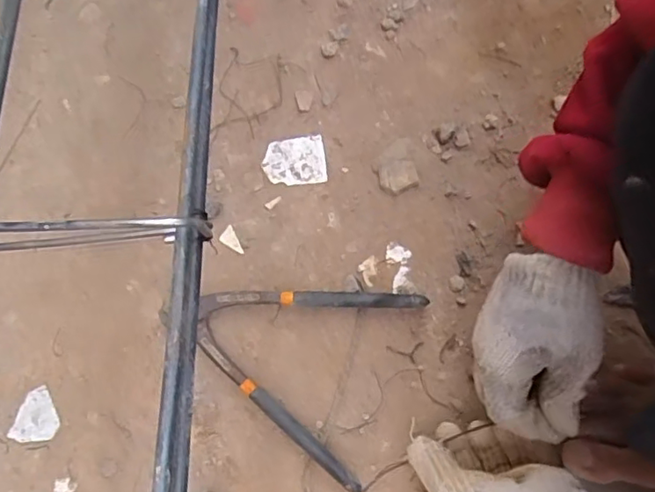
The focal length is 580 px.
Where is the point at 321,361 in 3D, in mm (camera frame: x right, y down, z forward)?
(-5, 99, 501)

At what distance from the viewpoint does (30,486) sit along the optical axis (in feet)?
1.574

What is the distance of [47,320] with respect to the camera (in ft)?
1.699

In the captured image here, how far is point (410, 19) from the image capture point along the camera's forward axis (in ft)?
1.954

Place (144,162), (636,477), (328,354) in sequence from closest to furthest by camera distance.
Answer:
(636,477), (328,354), (144,162)

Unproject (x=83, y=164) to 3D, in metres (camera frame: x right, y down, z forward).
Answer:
(-0.236, -0.079, 0.552)

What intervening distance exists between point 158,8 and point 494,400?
500 mm

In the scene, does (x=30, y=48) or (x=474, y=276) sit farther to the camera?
(x=30, y=48)

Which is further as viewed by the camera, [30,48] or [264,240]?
[30,48]

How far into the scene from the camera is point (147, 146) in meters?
0.564

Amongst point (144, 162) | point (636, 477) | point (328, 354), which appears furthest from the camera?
point (144, 162)

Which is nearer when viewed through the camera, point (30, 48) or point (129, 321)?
point (129, 321)

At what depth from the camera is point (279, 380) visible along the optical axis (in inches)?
19.50

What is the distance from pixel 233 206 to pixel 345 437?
0.753 ft

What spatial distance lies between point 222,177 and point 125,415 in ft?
0.753

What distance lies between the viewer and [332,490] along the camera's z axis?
0.472m

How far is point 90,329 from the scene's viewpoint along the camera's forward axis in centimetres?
51.7

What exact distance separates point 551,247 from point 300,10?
0.388m

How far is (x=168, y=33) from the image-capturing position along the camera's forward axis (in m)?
0.594

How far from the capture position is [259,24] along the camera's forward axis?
0.604 metres

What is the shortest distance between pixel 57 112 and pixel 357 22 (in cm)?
31.8

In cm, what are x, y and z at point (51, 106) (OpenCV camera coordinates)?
(-27.9, -14.1, 57.4)

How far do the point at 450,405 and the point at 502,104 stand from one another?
285 mm
